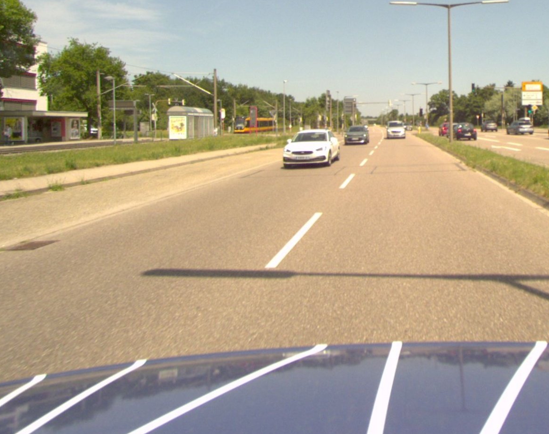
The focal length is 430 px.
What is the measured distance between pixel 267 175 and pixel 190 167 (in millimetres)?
4512

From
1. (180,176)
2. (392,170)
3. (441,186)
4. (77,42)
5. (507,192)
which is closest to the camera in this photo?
(507,192)

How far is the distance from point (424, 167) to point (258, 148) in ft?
52.4

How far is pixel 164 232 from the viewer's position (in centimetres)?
820

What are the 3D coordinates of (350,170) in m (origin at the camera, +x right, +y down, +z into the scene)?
(2.86, -1.67, 15.72)

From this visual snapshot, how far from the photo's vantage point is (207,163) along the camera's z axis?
67.3ft

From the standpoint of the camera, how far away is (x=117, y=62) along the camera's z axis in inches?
2062

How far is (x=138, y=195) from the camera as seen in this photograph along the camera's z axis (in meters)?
12.4

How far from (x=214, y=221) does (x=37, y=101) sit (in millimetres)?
59301

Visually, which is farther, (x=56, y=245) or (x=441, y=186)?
(x=441, y=186)

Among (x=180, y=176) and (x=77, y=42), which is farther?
(x=77, y=42)

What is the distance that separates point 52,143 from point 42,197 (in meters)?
32.2

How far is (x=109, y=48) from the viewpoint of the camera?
5191cm

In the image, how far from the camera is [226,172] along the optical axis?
16843 millimetres

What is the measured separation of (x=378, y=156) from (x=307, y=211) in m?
13.2

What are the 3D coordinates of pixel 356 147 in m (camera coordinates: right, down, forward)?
(5.93, -4.83, 30.10)

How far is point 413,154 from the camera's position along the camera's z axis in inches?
856

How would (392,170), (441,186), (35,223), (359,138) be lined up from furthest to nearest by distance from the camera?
1. (359,138)
2. (392,170)
3. (441,186)
4. (35,223)

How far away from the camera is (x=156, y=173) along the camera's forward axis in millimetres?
16929

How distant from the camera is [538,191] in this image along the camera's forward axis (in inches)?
309

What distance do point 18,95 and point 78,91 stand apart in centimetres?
1285

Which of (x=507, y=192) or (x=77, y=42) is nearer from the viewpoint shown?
(x=507, y=192)

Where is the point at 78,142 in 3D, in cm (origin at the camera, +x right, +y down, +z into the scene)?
(-1623, -695, 4323)
